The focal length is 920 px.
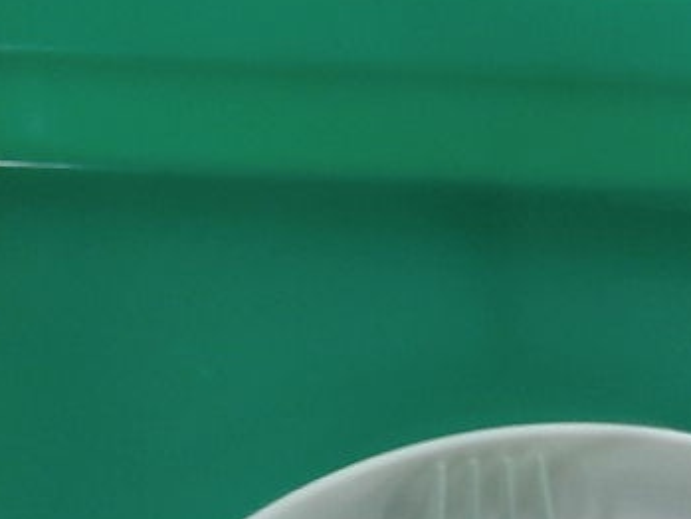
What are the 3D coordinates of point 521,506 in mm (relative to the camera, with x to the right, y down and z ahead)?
(29, 40, 145)

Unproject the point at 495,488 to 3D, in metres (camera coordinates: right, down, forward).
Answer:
(0.024, 0.037, 0.145)

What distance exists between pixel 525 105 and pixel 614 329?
4.4 cm

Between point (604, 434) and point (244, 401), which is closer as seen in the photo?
point (604, 434)

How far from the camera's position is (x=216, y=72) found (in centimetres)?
14.0

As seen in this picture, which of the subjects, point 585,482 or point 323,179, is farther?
point 323,179

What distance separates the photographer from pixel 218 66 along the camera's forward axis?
0.452 ft

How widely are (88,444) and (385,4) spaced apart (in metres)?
0.092

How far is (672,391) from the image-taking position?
157mm

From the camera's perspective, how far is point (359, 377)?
162 millimetres

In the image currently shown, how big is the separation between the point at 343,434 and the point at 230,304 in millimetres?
31

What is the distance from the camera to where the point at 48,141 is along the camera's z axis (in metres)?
0.165

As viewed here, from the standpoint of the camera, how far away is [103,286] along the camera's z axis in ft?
0.551

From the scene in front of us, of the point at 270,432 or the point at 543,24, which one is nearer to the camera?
the point at 543,24

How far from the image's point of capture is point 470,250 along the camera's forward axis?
163 mm

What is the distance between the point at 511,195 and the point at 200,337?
0.061m

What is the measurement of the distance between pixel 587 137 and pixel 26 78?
3.47 inches

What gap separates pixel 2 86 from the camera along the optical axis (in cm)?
15.0

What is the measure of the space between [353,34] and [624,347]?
0.072 m

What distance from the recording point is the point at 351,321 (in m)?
0.163

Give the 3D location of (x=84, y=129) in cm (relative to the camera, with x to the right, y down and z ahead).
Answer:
(-4.4, -2.2, 16.1)
